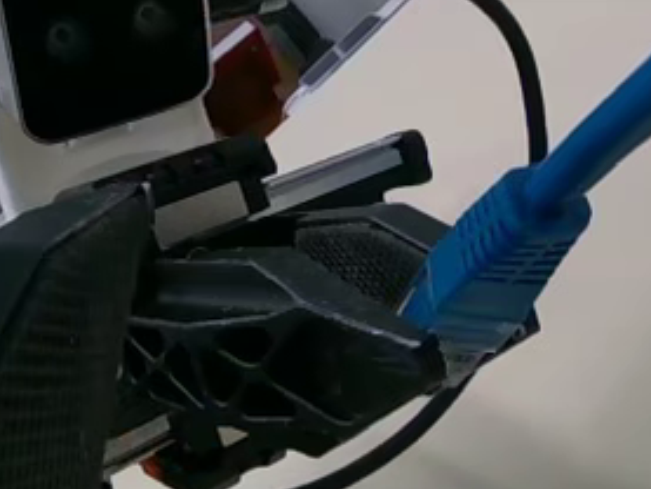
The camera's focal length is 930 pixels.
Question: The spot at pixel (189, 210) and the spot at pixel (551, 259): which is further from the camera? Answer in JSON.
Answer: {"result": "spot at pixel (189, 210)"}

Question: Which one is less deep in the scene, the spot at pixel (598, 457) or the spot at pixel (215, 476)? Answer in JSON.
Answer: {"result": "spot at pixel (215, 476)"}

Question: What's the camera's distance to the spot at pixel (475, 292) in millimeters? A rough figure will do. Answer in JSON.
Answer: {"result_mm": 105}

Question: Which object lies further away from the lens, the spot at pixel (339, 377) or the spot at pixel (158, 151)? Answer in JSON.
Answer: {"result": "spot at pixel (158, 151)"}

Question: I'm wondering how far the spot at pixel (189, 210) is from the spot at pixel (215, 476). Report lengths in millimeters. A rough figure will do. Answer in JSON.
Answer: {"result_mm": 57}

